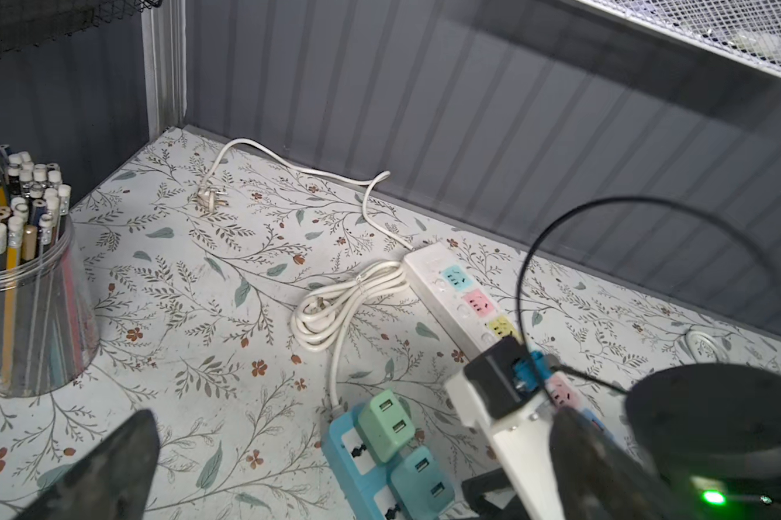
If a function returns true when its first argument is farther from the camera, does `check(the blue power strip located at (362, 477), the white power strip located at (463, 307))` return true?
No.

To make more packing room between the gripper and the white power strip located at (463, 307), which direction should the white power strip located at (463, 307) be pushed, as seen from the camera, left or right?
Right.

